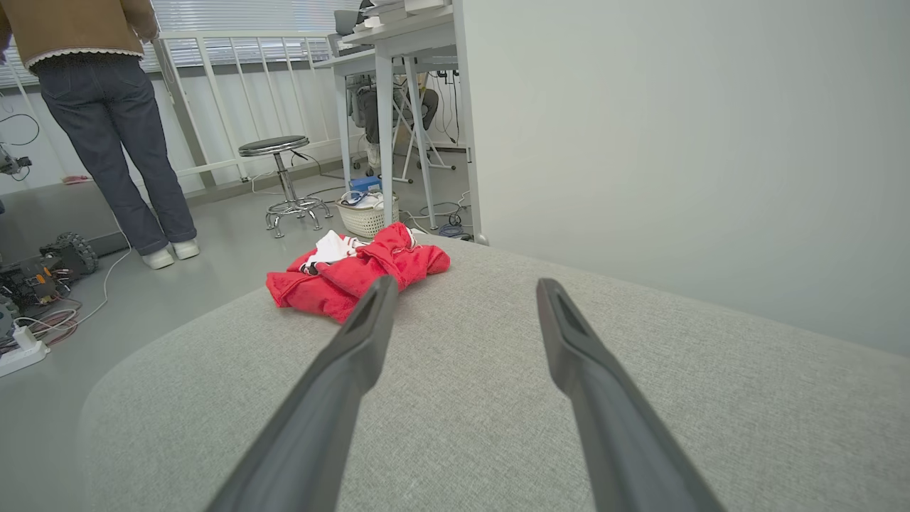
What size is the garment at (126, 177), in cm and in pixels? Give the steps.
Actual span ≈ 78.9 cm
Edges: (84, 53), (151, 251)
Span in pixels = √((151 - 84)² + (251 - 53)²) = 209 px
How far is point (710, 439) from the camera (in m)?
0.216
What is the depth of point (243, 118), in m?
2.638
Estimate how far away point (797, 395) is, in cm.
23.9
